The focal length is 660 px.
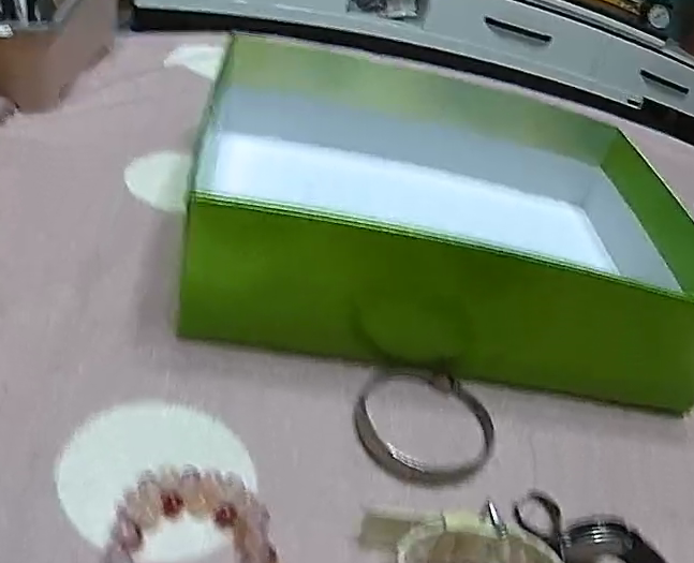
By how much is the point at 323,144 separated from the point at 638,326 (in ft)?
0.80

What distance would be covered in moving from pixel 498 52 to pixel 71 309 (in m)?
1.95

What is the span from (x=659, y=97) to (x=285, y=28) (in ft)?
4.31

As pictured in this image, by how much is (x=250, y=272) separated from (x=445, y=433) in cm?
10.6

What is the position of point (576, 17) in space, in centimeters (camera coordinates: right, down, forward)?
(75.8, -85.3, 191.0)

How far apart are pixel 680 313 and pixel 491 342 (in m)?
0.09

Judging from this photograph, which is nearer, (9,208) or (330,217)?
(330,217)

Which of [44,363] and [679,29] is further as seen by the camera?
[679,29]

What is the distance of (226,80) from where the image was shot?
37.3cm

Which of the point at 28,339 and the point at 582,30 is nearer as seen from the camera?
the point at 28,339

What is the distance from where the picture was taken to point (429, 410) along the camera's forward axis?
0.28 meters

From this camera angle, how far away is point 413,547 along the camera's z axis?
0.681ft

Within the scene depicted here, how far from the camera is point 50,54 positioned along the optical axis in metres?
0.40

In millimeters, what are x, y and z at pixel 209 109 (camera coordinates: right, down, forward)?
(-61, -81, 296)

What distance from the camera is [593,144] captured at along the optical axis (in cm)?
44.8

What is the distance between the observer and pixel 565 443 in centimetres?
28.8

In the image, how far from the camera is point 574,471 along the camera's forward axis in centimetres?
27.5

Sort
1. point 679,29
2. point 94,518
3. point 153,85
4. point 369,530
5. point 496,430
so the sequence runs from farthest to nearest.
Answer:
point 679,29 > point 153,85 > point 496,430 > point 369,530 > point 94,518

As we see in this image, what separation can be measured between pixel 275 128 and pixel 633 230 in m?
0.25

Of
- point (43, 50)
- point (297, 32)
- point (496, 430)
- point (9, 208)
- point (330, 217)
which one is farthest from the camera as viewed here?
point (297, 32)

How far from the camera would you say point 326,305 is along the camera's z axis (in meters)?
0.27

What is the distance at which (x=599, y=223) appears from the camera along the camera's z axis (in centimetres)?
45.5

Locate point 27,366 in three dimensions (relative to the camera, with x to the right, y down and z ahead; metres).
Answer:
(-0.129, 0.032, 0.244)
